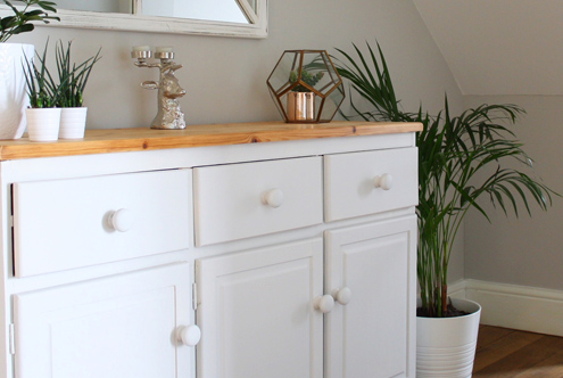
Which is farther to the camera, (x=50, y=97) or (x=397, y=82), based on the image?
(x=397, y=82)

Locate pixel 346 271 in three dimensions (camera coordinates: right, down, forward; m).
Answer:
(0.16, 0.20, 2.04)

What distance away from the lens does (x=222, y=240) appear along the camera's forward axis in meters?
1.71

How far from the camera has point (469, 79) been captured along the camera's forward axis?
3188 mm

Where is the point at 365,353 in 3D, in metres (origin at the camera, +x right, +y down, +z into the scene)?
(0.21, 0.40, 2.11)

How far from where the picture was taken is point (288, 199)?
1.87 metres

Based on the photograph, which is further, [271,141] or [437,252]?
[437,252]

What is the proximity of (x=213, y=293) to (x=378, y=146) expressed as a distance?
645 mm

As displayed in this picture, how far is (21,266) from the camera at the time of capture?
1385 millimetres

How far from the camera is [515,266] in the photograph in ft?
10.5

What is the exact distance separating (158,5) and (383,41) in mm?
1010

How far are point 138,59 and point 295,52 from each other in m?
0.60

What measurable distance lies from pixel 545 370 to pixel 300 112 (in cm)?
115

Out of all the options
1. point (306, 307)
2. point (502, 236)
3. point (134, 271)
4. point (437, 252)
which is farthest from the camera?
point (502, 236)

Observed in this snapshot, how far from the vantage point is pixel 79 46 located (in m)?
1.91

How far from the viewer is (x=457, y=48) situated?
3.06 metres

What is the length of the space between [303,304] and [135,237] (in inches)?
20.1

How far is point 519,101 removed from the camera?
10.3 feet

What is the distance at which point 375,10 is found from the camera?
9.15 feet

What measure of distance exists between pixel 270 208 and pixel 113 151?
43 cm

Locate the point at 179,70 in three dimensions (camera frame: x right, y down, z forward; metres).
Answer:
(-0.26, -0.30, 2.15)

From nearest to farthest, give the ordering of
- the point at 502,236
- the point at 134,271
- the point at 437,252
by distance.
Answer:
the point at 134,271
the point at 437,252
the point at 502,236

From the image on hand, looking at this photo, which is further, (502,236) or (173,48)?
(502,236)
